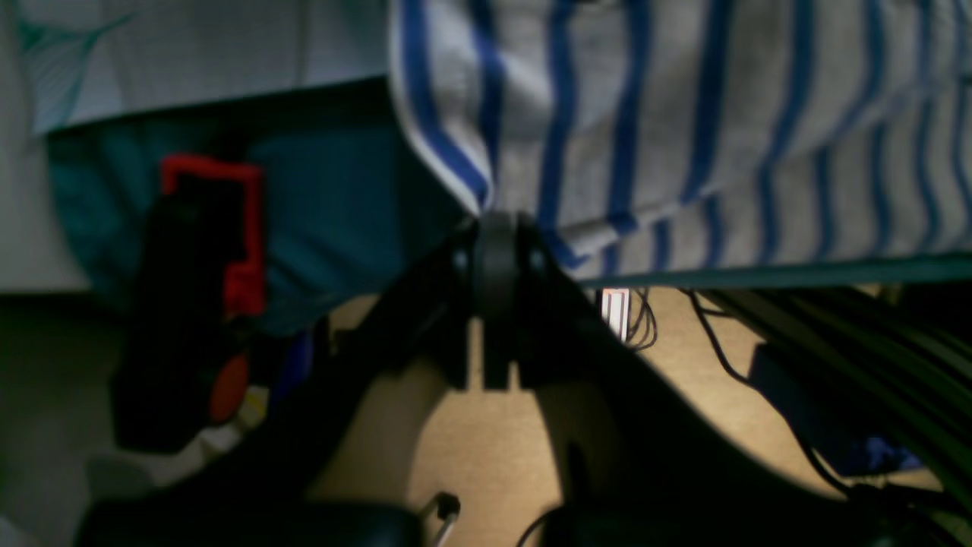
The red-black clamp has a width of 4 cm.
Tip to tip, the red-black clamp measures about 9 cm.
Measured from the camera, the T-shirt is 13 cm away.
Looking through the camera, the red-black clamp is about 13 cm away.
